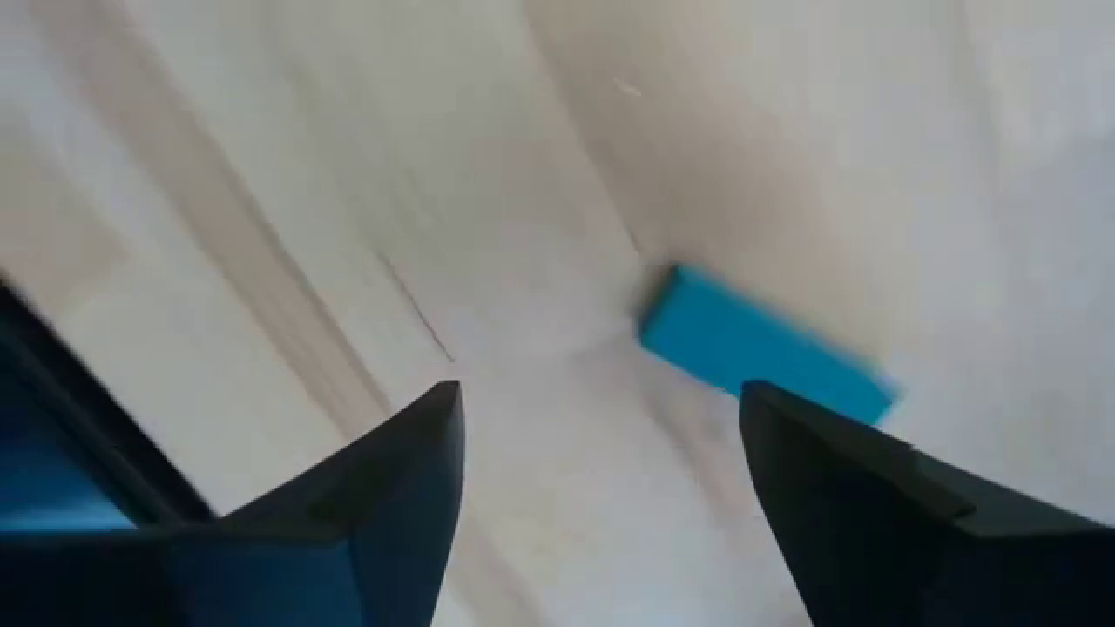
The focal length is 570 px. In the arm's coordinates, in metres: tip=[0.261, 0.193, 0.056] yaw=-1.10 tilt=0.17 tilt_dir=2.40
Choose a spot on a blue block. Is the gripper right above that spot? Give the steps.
Blue block: pixel (715, 333)
Where the gripper would land: (626, 295)
Gap right in the picture ~ 0.026 m
Gap up in the picture ~ -0.009 m
Picture right, in the arm's axes = (cos(yaw), sin(yaw)) = (cos(-1.10), sin(-1.10)) = (0.454, -0.891)
Picture up, in the arm's axes = (-sin(yaw), cos(yaw)) = (0.891, 0.454)
Move = gap right * picture right + gap up * picture up = 0.026 * (0.454, -0.891) + (-0.009) * (0.891, 0.454) = (0.004, -0.027) m
Goal = tip + move = (0.261, 0.193) + (0.004, -0.027) = (0.265, 0.166) m
Distance to move = sqrt(0.004**2 + (-0.027)**2) = 0.027 m
Lined up (within 0.02 m)? 0.027 >= 0.02, so no
